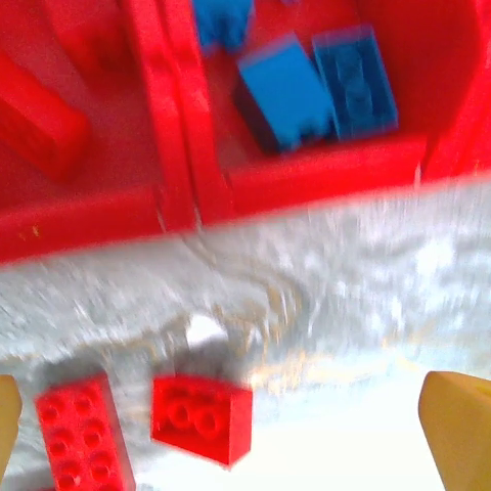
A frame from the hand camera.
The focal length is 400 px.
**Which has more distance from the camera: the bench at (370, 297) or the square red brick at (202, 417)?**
The bench

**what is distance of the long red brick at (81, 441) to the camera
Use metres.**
About 0.187 m

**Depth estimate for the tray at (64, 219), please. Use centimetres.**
About 17.1 cm

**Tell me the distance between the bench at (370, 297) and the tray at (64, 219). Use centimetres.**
About 16.1 cm

